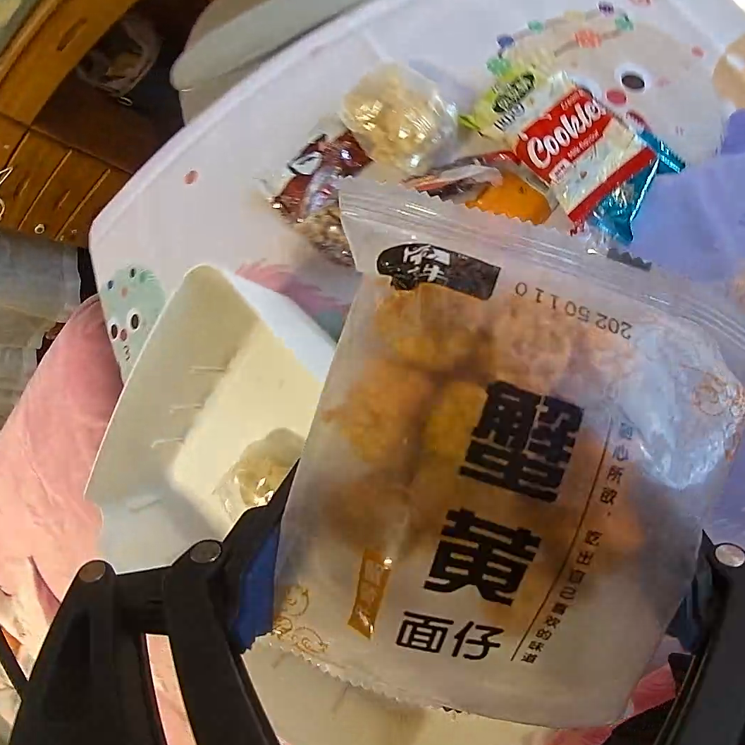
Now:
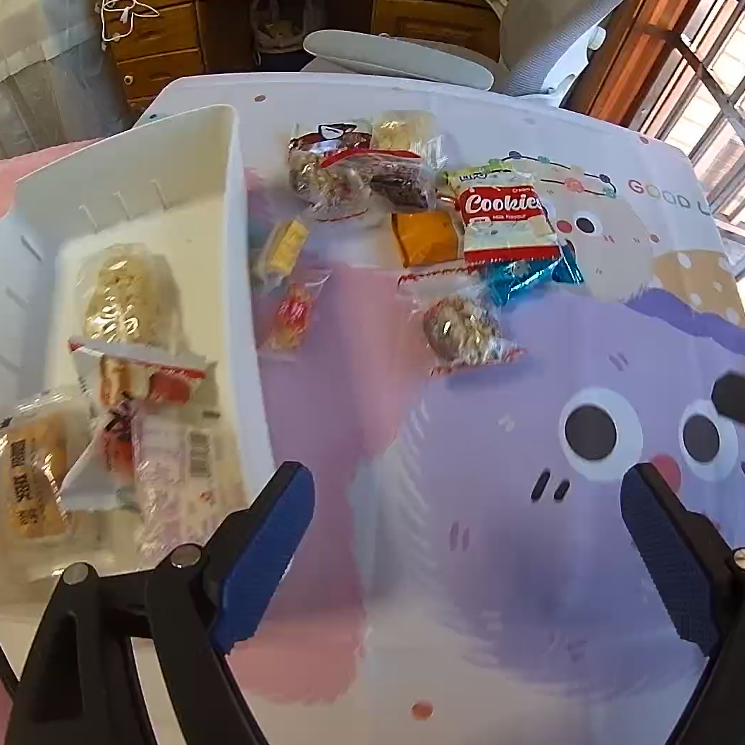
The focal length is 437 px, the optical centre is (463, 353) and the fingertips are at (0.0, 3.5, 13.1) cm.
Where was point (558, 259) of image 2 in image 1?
[654, 160]
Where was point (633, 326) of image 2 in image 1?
[740, 174]
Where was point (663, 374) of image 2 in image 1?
out of view
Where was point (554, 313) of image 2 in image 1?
[673, 211]
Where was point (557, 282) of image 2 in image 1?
[658, 176]
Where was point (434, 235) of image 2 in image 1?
[522, 206]
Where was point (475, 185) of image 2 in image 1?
[522, 128]
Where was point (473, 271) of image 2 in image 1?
[584, 225]
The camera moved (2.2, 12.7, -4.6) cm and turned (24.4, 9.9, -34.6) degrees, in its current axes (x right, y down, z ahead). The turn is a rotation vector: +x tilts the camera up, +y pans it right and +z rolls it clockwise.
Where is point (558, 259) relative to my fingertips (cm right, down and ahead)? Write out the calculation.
Match in image 1: (654, 160)
Lens distortion: significant, but it mostly cancels in the depth
Without the rotation = (654, 160) rotated by (-24.4, -9.9, 34.6) degrees = (582, 457)
Parallax in y = 457 - 259 = 198 px
Pixels from centre = 457 - 353 = 104 px
Depth = (focal length * move down - pixels from centre * move ahead) / parallax = (437 * 12.7 - 104 * (-4.6)) / 198 = (5549.9 - (-478.4)) / 198 = 6028.3 / 198 = 30.4 cm
Right of the camera: about 6.9 cm
Down from the camera: about -6.8 cm
From the fingertips = (right, down, depth) - fingertips = (6.9, -6.8, 30.4) - (0.0, 3.5, 13.1) = (6.9, -10.3, 17.3) cm
Between the fingers? no
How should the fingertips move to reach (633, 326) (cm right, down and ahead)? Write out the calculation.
Match in image 1: (740, 174)
Lens distortion: significant, but it mostly cancels in the depth
Without the rotation = (740, 174) rotated by (-24.4, -9.9, 34.6) degrees = (640, 513)
Parallax in y = 513 - 326 = 187 px
Pixels from centre = 513 - 353 = 160 px
Depth = (focal length * move down - pixels from centre * move ahead) / parallax = (437 * 12.7 - 160 * (-4.6)) / 187 = (5549.9 - (-736)) / 187 = 6285.9 / 187 = 33.6 cm
Right of the camera: about 13.8 cm
Down from the camera: about -2.2 cm
From the fingertips = (right, down, depth) - fingertips = (13.8, -2.2, 33.6) - (0.0, 3.5, 13.1) = (13.8, -5.7, 20.5) cm
Between the fingers? no
